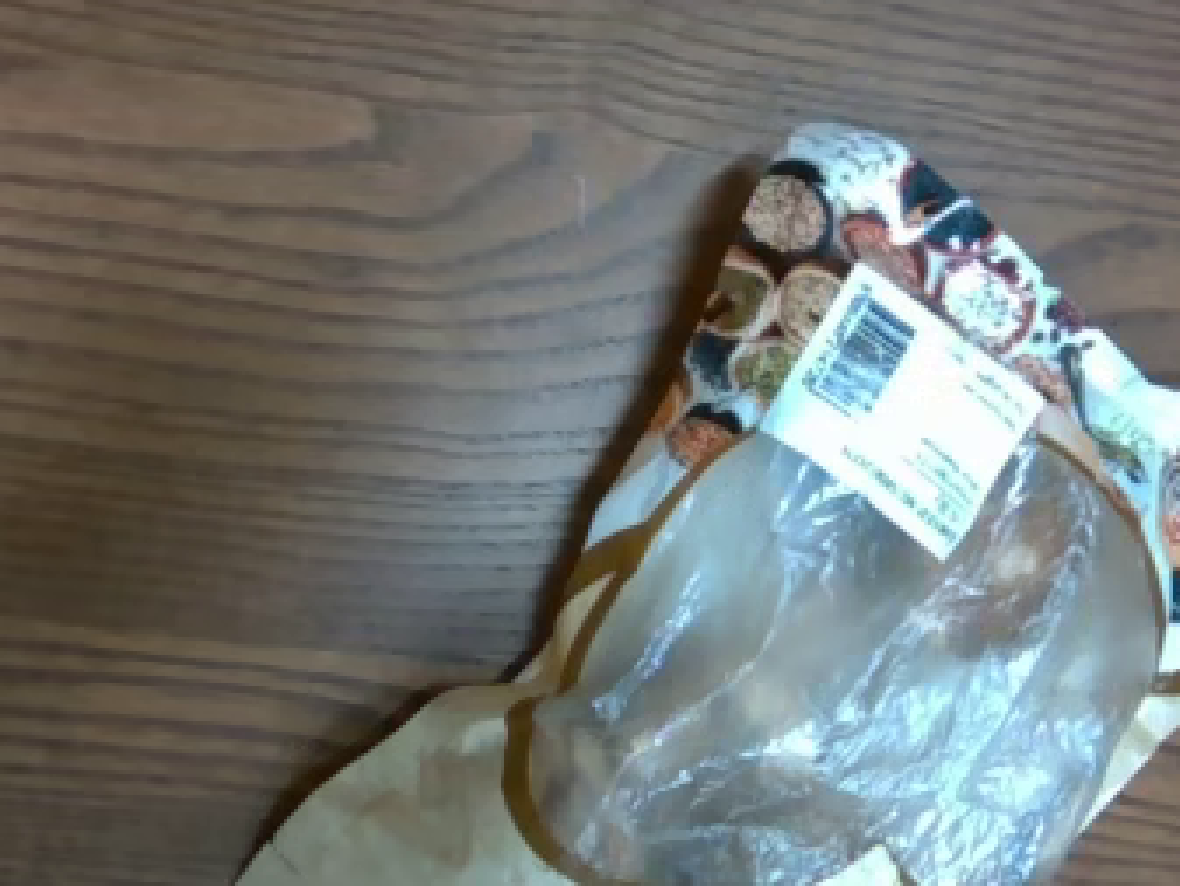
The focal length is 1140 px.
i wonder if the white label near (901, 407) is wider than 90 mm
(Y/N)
N.

